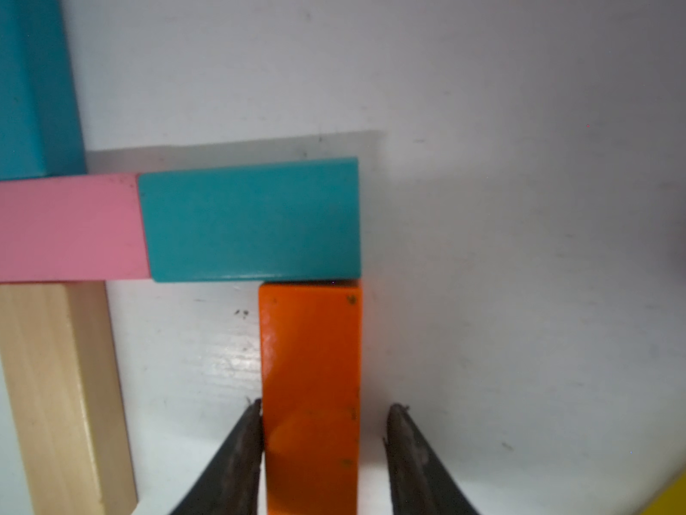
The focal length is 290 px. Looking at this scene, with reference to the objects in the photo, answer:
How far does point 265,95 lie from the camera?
0.081 metres

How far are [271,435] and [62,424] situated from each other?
0.073 meters

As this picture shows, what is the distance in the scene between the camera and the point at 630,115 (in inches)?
3.26

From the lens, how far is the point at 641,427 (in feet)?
0.319

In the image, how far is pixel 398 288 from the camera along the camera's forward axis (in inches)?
3.63

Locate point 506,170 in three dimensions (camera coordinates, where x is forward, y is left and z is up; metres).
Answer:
(0.085, -0.045, 0.023)

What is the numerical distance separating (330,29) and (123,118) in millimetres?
67

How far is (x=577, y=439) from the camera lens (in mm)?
98

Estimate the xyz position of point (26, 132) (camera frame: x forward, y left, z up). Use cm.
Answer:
(7.2, 8.8, 3.2)

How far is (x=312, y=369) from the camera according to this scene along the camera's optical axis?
0.083 m

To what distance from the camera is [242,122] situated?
83 mm

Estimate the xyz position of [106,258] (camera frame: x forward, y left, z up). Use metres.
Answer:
(0.078, 0.069, 0.000)

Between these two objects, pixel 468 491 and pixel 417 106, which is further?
pixel 468 491

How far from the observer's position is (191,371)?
0.098 meters

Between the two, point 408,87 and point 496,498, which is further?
point 496,498

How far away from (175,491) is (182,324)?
0.212 ft

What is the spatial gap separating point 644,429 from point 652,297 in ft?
0.129

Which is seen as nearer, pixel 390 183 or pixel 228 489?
pixel 228 489

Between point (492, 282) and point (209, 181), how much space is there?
3.35 inches

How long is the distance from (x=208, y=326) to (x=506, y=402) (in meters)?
0.100

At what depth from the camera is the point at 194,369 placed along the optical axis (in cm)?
9.8
